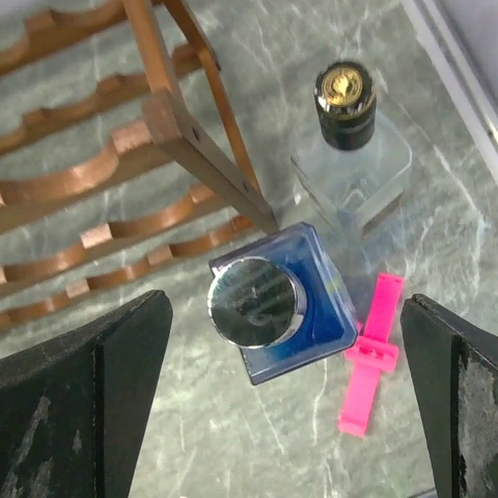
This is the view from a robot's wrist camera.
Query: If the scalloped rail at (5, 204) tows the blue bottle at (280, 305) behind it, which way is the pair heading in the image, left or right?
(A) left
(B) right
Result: A
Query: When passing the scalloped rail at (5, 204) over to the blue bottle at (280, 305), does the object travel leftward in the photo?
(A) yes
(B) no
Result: B
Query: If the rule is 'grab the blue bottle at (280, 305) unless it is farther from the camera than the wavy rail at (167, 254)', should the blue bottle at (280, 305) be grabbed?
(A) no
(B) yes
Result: B
